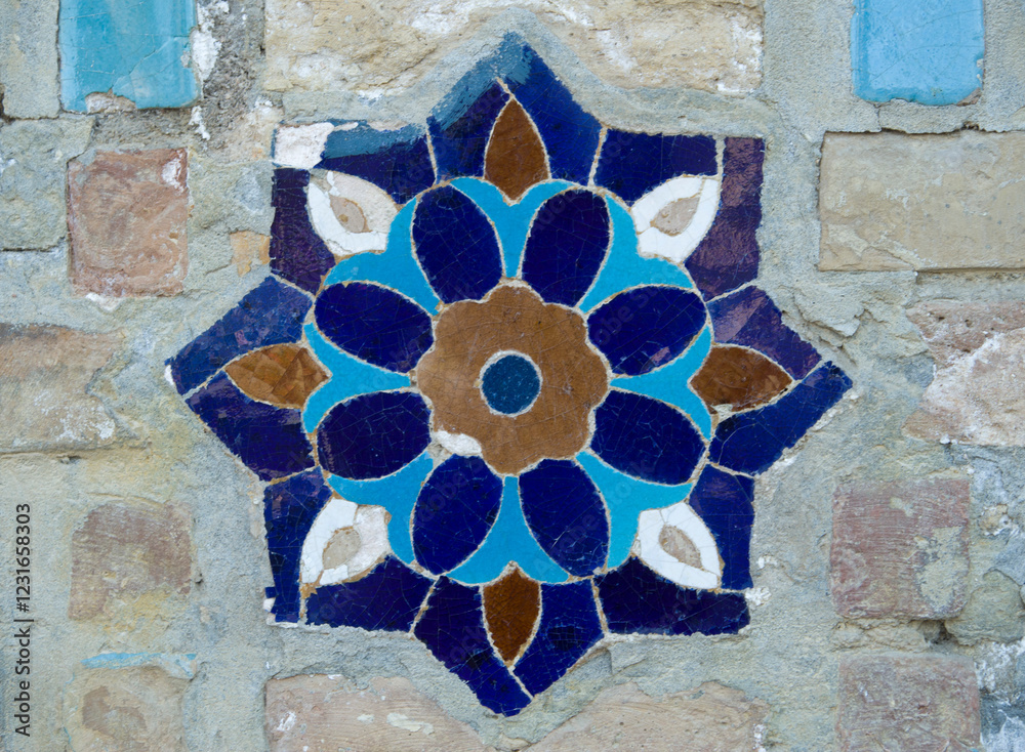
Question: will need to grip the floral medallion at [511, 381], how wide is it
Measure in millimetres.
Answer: 245

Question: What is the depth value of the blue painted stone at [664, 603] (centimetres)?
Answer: 37.9

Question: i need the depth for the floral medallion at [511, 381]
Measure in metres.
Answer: 0.381

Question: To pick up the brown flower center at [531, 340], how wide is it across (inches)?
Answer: 3.0

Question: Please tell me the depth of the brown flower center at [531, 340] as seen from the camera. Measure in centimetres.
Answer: 38.0

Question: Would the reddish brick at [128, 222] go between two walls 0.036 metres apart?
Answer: No

